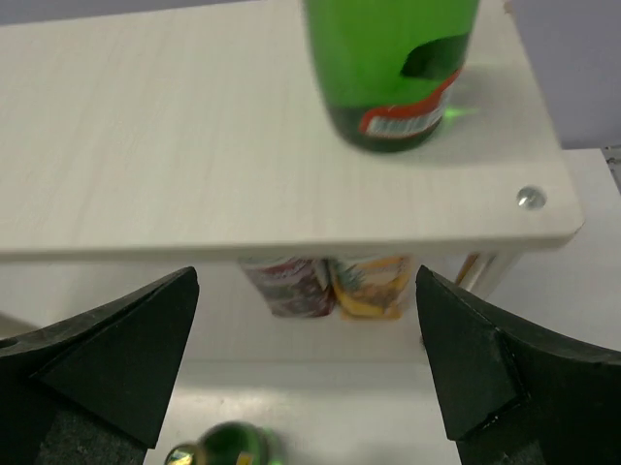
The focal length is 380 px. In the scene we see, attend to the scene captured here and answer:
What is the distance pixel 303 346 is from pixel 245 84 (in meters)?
0.296

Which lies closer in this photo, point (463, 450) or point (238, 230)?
point (463, 450)

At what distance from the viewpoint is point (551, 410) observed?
0.203ft

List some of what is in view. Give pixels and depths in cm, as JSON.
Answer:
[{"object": "bottle", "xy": [393, 68], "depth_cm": 14.4}]

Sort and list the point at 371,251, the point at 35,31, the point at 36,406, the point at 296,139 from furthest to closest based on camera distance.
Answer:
1. the point at 35,31
2. the point at 296,139
3. the point at 371,251
4. the point at 36,406

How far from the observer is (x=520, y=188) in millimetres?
173

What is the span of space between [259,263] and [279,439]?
0.265 m

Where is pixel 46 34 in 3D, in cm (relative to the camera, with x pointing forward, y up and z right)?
(28.2, 14.7, -20.4)

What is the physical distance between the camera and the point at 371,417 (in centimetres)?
44.3

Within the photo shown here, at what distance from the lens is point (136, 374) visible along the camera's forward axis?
100mm

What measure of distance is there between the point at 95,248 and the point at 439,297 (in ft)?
0.526

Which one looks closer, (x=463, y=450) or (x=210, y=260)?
(x=463, y=450)

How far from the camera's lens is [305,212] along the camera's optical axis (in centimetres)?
17.9

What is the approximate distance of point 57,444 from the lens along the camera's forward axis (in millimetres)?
74

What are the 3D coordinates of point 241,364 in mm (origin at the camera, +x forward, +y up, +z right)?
(488, -172, -99)

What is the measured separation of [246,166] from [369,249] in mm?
77

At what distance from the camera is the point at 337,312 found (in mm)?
441

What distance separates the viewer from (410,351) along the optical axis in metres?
0.412
